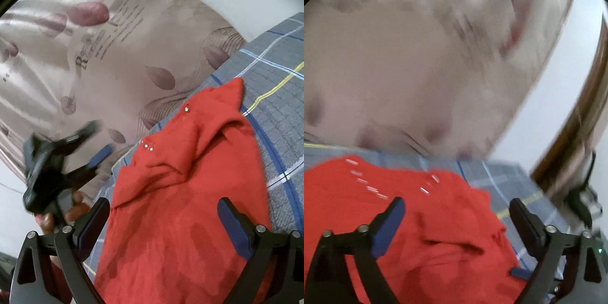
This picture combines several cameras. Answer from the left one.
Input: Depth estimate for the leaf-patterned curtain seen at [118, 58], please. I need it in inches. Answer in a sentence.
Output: Relative to the camera, the leaf-patterned curtain seen at [118, 58] sits at a depth of 11.9 inches.
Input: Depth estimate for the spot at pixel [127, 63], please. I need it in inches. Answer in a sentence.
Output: Relative to the camera, the spot at pixel [127, 63] sits at a depth of 12.3 inches.
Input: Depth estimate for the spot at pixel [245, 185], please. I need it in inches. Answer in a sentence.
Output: Relative to the camera, the spot at pixel [245, 185] sits at a depth of 4.5 inches.
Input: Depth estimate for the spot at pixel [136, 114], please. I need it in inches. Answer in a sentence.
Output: Relative to the camera, the spot at pixel [136, 114] sits at a depth of 17.3 inches.
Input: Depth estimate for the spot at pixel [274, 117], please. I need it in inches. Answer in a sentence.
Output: Relative to the camera, the spot at pixel [274, 117] sits at a depth of 4.7 inches.
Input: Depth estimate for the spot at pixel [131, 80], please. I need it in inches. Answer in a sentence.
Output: Relative to the camera, the spot at pixel [131, 80] sits at a depth of 13.7 inches.
